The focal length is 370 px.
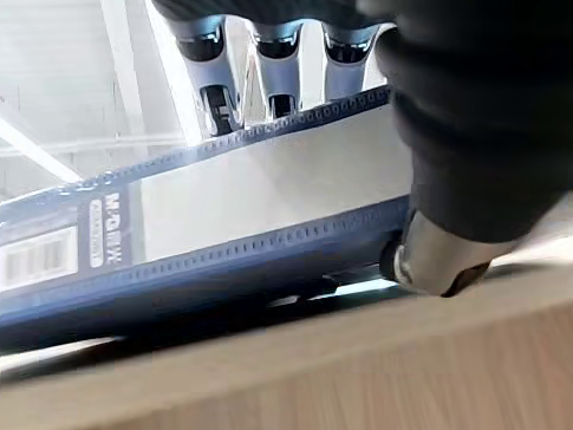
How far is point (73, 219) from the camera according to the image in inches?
5.42

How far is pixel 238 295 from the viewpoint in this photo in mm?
128

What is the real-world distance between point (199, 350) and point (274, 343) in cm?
2.3

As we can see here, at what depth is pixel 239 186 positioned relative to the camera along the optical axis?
0.402ft

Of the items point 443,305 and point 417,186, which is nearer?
point 417,186

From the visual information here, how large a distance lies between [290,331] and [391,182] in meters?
0.057

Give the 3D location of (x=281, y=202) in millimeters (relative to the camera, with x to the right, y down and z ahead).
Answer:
(-1, -4, 116)

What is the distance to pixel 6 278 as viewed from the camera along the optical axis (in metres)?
0.134

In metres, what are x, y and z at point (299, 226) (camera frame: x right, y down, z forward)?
(0.004, 0.003, 0.112)

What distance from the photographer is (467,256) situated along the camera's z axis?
8.4 cm

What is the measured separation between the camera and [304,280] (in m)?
0.126

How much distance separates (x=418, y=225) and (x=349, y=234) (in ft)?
0.084

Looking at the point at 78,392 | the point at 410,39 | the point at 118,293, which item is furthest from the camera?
the point at 118,293

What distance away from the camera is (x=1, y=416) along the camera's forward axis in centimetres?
10.0

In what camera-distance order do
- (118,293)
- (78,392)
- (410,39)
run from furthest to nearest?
(118,293)
(78,392)
(410,39)

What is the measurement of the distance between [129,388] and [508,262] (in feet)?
0.480

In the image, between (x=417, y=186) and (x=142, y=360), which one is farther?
(x=142, y=360)

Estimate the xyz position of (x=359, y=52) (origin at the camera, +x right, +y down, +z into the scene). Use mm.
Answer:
(26, -57, 130)

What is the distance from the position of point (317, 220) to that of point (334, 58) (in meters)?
0.064

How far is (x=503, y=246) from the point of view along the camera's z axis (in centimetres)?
7.9

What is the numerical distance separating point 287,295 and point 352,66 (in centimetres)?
8.9

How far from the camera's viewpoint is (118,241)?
0.131 m
